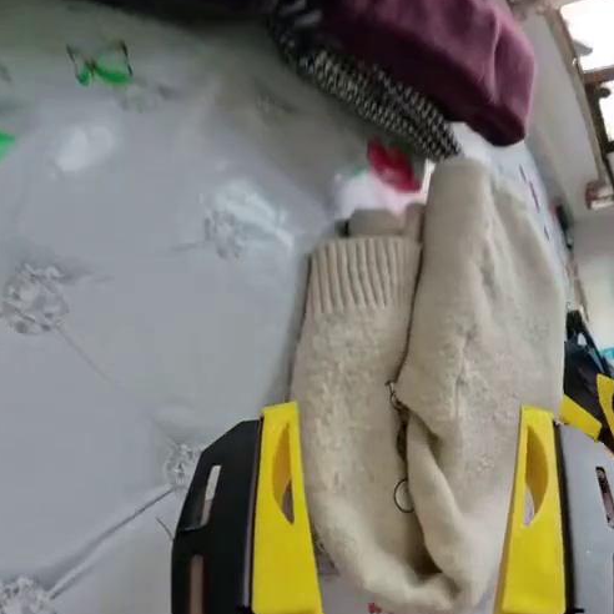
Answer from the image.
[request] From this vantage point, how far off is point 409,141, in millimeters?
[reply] Approx. 423 millimeters.
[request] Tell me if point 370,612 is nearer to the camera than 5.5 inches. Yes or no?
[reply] No.
